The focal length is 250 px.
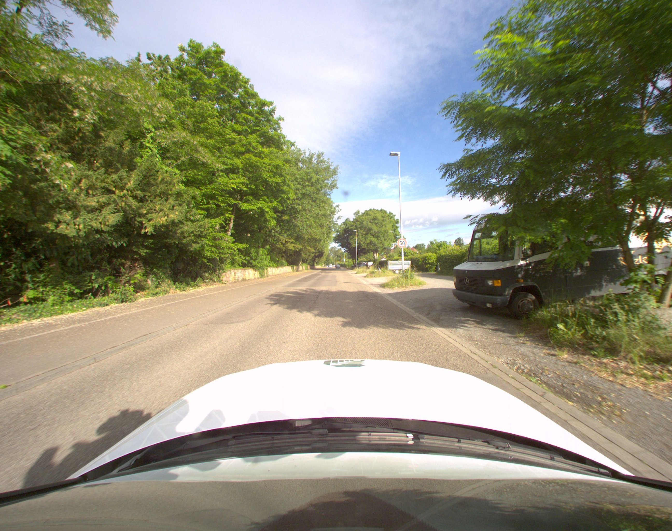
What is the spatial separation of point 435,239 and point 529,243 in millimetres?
25693

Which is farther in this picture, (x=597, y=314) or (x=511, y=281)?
(x=511, y=281)

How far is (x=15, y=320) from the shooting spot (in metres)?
5.63

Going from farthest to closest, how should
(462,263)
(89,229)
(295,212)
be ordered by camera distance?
1. (295,212)
2. (89,229)
3. (462,263)

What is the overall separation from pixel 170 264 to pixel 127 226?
14.9 feet

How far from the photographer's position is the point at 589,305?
169 inches

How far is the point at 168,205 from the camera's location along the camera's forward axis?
9.26 m

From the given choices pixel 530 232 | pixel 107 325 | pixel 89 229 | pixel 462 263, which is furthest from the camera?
pixel 89 229

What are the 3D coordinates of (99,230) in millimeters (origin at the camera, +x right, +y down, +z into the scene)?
(-8360, -1136, 8730)

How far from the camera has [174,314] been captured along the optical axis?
658 centimetres

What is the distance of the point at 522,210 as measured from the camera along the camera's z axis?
5.19 metres

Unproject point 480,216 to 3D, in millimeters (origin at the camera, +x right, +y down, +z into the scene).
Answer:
(3132, -1055, 5617)

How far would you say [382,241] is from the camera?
175 feet

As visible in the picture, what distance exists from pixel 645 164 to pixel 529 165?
5.59ft

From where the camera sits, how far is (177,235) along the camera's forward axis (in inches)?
427

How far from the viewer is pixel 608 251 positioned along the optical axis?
19.2 ft

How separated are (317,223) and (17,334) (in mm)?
40560

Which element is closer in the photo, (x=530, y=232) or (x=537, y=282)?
(x=530, y=232)

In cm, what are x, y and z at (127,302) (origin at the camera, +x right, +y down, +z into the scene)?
(-703, 126, 828)

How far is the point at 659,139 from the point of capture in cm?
272

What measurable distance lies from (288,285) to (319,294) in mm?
5573

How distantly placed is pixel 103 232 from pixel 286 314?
25.4 feet

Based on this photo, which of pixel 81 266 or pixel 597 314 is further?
pixel 81 266
